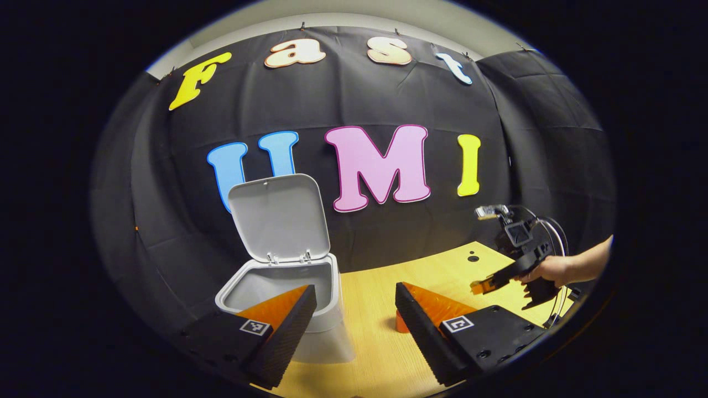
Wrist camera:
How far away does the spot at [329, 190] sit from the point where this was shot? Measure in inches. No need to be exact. 22 inches
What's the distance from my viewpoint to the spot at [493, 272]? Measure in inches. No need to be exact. 19 inches
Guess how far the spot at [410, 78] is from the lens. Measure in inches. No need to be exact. 19 inches
